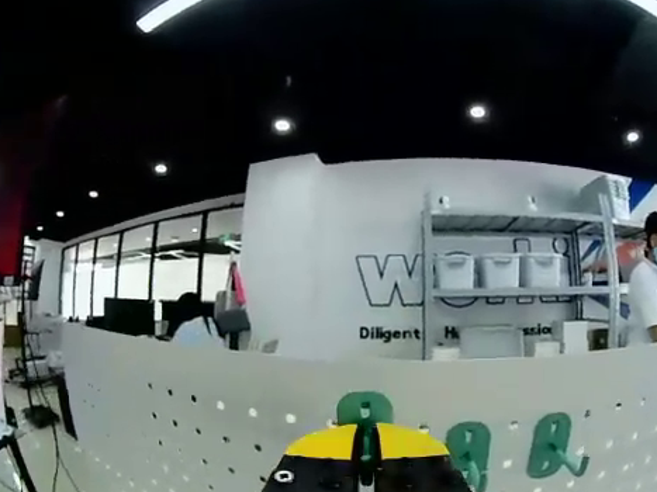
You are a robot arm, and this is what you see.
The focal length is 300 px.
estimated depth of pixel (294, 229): 2.66 meters.
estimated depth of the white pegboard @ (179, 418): 0.18 meters.
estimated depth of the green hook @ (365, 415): 0.11 meters.
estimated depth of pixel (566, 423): 0.10 meters.
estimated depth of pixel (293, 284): 2.56 meters.
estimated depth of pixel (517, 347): 1.68 meters.
